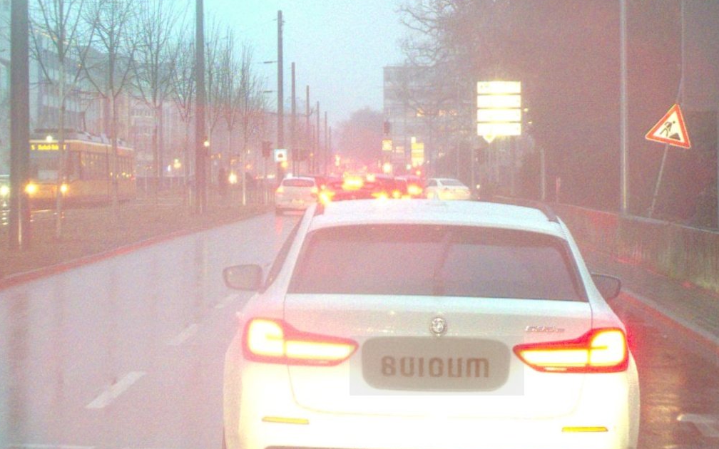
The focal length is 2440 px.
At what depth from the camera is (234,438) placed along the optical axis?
9731 mm

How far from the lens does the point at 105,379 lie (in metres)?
9.70

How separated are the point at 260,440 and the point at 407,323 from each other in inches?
29.4

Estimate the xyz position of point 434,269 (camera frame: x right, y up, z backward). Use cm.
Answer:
(30, -18, -975)

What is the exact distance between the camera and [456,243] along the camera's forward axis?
9986 millimetres

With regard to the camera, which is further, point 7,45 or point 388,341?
point 7,45

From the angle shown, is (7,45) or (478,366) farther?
(7,45)

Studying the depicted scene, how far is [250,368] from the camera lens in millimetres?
10115

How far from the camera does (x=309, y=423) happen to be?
971 centimetres

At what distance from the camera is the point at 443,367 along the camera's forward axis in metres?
9.70

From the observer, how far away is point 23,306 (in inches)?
1290

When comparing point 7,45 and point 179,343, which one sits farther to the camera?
point 7,45

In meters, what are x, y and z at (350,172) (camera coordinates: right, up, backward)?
(-0.04, 0.21, -9.80)

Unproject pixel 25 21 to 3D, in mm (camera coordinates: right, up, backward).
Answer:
(-4471, 2693, -32712)

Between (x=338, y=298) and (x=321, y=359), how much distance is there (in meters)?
0.26

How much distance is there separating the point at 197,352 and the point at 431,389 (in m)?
0.94

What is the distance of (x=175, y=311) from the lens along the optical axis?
9.79 metres

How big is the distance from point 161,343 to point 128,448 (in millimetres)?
436

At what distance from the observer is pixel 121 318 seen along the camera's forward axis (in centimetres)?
989

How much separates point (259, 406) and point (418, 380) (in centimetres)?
64

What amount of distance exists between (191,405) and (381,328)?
32.5 inches
